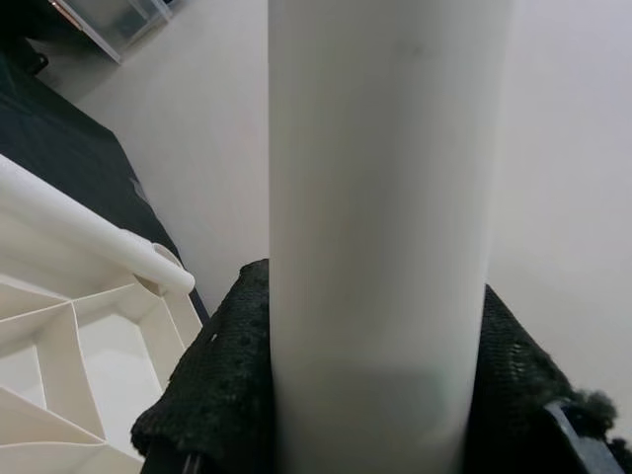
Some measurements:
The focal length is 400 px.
Prompt: which one is more distant the spot at (111, 321) or the spot at (428, 410)
Response: Probably the spot at (111, 321).

Prompt: Which is nearer in depth, the spot at (574, 271) or the spot at (131, 162)?
Response: The spot at (574, 271) is the nearer one.

Prompt: What distance is the spot at (75, 301) from the camera at in centimetres?
Response: Its depth is about 26.5 cm.

Prompt: What is the depth separation between the spot at (114, 363) and the spot at (139, 242), the farther of the two in centimetres?
Response: I'd say 6.7 cm.

Prompt: Measure the straight-line distance from the spot at (574, 271) to the spot at (139, 242). In centimetres, please.
Response: Around 45.4 cm.

